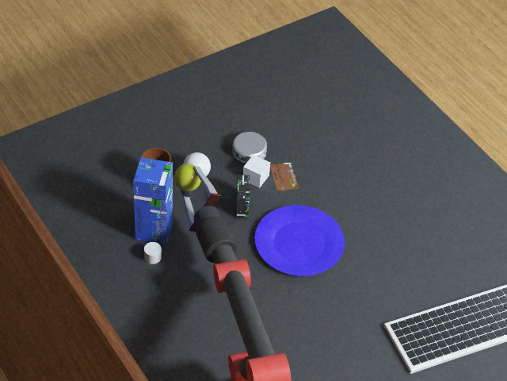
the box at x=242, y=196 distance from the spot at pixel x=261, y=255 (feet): 0.5
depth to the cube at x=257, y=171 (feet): 8.7
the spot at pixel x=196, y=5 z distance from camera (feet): 13.7
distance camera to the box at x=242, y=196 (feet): 8.4
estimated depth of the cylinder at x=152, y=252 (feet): 8.2
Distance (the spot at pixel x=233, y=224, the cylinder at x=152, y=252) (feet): 0.7
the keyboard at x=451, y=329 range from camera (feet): 8.0
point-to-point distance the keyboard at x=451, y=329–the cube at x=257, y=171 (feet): 2.0
